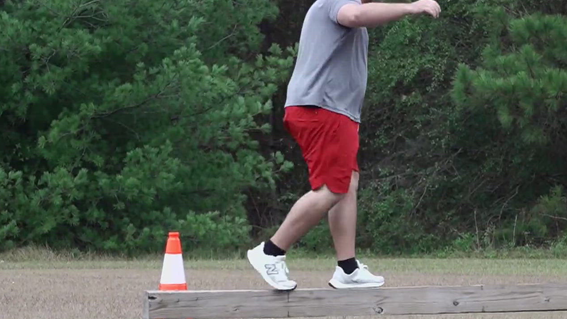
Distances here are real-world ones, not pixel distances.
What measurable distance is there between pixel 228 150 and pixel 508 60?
470 inches

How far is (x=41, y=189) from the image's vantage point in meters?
44.3

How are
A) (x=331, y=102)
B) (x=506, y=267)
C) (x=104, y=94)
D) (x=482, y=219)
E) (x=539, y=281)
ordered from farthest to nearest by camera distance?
(x=482, y=219) → (x=104, y=94) → (x=506, y=267) → (x=539, y=281) → (x=331, y=102)

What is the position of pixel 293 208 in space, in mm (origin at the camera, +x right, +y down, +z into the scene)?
(56, 274, 13687)

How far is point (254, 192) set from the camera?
6702 centimetres

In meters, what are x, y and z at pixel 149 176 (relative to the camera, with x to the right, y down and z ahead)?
(-2.48, 0.31, 45.12)

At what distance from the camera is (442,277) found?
2931cm

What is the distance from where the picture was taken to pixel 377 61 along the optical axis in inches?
2259

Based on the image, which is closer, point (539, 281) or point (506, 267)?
point (539, 281)

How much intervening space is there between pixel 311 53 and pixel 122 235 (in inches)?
1314

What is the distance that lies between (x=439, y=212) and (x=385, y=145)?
14.3 ft

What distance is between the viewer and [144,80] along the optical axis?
46.1m

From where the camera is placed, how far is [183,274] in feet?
48.6

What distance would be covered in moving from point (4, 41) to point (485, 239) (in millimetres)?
11624

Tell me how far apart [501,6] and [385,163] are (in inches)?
364

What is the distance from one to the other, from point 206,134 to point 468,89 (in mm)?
5655

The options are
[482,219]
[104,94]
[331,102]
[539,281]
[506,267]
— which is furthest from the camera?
[482,219]

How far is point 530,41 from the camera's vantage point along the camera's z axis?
45.5 metres

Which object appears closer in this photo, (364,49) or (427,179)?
(364,49)

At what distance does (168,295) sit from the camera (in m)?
13.4

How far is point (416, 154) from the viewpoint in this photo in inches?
2283

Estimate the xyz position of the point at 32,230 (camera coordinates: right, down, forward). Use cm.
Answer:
(-456, 129, 4446)

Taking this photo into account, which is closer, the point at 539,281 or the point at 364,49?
the point at 364,49
